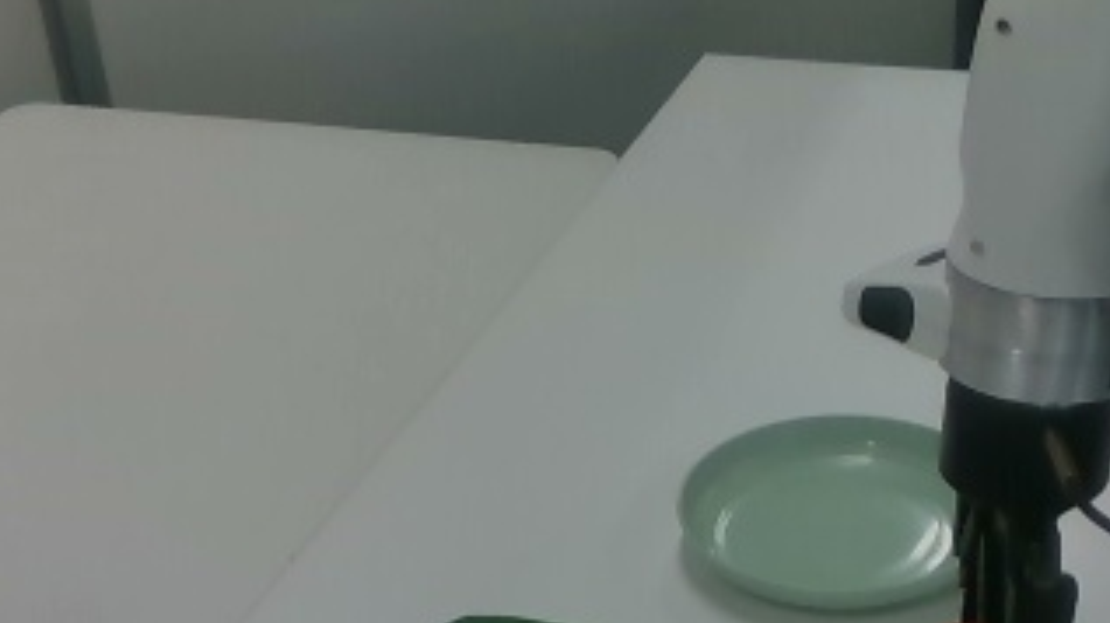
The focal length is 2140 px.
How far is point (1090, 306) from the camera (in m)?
0.851
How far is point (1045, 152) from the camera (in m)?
0.820
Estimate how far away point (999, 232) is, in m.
0.851
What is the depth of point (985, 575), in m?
0.939
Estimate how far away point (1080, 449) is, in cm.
89.5
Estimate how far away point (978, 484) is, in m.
0.912
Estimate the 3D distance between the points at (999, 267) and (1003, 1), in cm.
10.3
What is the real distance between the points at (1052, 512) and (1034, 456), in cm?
2.9
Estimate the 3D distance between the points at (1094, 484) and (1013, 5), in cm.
21.0
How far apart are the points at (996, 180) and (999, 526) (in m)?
0.165
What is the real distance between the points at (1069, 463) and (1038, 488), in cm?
1.6
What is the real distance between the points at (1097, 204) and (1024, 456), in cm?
11.5
